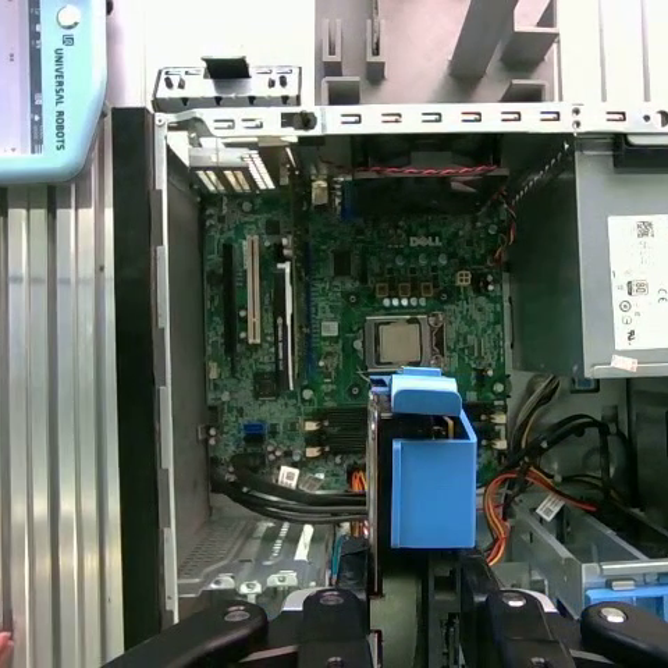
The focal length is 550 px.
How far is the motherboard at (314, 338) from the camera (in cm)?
44.9
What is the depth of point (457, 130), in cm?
29.9
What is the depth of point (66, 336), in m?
0.457
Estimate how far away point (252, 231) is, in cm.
44.8
